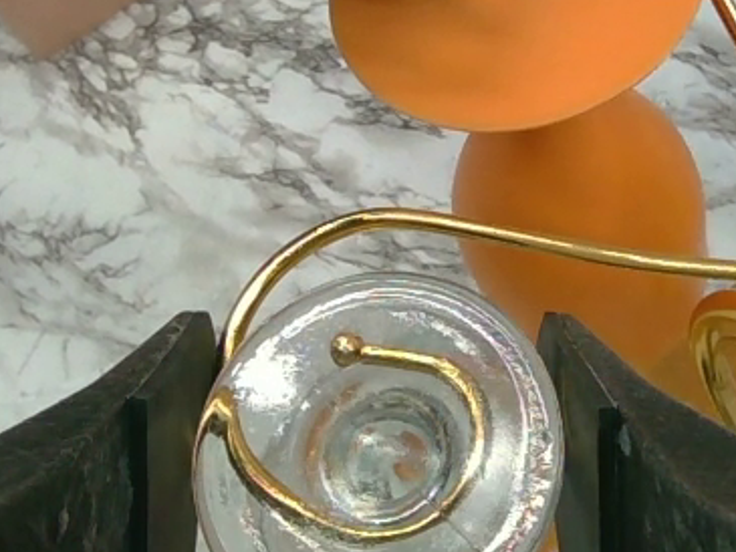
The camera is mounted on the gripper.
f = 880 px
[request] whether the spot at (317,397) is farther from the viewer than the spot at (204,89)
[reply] nope
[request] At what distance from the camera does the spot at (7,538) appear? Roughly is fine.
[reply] The picture puts the spot at (7,538) at a depth of 7cm.
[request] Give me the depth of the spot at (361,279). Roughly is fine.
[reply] In this image, the depth of the spot at (361,279) is roughly 14cm.
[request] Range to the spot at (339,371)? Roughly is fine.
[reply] The spot at (339,371) is at a depth of 13cm.
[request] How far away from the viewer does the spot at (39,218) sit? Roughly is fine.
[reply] Relative to the camera, the spot at (39,218) sits at a depth of 58cm.
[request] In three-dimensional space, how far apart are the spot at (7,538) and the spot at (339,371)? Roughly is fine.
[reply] A straight line from the spot at (7,538) to the spot at (339,371) would be 7cm long.
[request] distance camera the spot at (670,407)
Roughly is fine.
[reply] The scene depth at the spot at (670,407) is 10cm.
